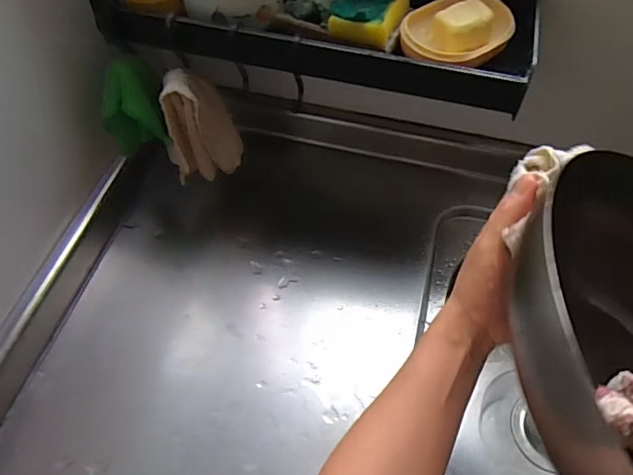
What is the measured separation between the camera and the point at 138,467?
0.485 m

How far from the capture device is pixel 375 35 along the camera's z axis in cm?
47.1

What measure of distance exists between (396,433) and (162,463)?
258mm

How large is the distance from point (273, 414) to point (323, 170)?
382mm

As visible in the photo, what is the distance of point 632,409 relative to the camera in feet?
0.972

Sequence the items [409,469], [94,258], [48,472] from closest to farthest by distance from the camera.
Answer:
[409,469] < [48,472] < [94,258]

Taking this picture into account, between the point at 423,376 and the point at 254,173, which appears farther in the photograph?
the point at 254,173

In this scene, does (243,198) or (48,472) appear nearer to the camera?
(48,472)

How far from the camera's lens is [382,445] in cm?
34.5

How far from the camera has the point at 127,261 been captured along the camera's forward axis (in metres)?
0.631

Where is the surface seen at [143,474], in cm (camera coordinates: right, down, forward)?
(-16.4, 22.7, 48.0)

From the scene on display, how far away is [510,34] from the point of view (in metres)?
0.479

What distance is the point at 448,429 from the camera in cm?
35.3

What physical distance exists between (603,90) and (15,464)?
860 mm

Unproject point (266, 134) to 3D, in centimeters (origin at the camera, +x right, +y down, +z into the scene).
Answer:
(-6.8, -14.3, 71.2)

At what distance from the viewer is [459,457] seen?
64.0 cm

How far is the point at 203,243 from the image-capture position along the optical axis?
26.53 inches

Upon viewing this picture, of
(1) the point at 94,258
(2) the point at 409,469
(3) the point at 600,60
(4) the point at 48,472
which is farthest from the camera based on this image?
(3) the point at 600,60

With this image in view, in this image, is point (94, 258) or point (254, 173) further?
point (254, 173)

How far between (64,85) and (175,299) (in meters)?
0.270

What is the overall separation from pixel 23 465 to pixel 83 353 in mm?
124

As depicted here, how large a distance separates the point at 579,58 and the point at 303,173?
0.426m

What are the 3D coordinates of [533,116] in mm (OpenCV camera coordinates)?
(322, -178, 723)
